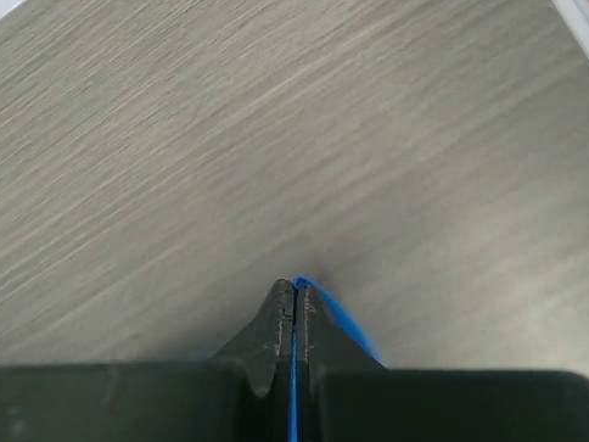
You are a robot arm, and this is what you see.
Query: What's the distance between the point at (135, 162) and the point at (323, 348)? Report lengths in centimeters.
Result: approx. 23.7 cm
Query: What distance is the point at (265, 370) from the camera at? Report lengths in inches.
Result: approx. 3.2 in
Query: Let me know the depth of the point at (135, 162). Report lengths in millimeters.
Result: approx. 297 mm
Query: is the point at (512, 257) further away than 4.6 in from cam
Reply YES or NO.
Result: YES
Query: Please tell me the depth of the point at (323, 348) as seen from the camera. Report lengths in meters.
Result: approx. 0.093 m
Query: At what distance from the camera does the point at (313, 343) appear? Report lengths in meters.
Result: approx. 0.095 m
